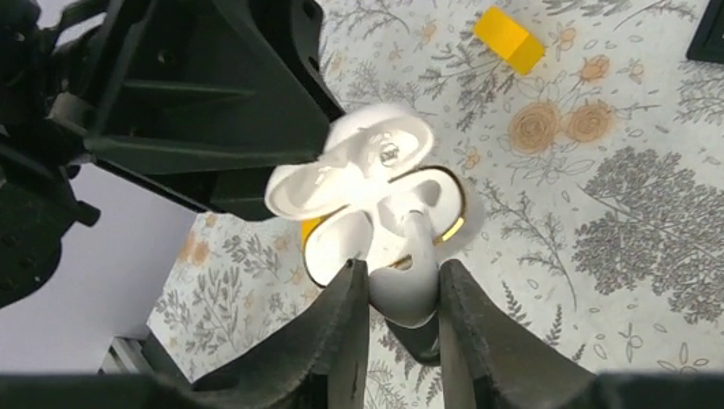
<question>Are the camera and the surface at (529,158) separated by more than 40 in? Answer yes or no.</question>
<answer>No.</answer>
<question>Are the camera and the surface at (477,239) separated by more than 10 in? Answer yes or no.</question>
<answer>Yes.</answer>
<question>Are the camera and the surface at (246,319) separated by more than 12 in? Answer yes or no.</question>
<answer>Yes.</answer>
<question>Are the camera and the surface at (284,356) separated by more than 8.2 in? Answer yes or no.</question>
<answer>No.</answer>
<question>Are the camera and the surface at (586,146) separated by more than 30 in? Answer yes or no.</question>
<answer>No.</answer>
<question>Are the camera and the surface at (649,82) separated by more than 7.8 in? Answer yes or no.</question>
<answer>Yes.</answer>
